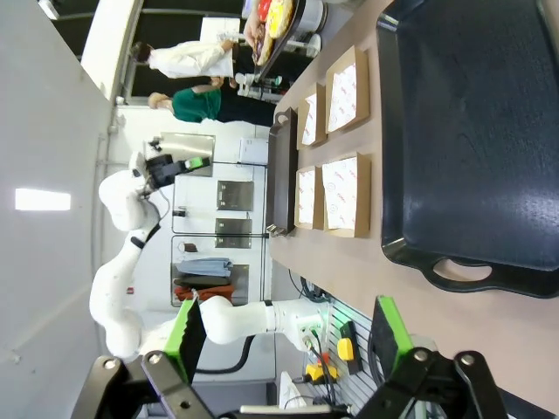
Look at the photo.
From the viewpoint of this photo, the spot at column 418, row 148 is 1.3 ft away.
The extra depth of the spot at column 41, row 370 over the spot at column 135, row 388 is 6.1 ft.
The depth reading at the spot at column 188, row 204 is 13.4 ft.
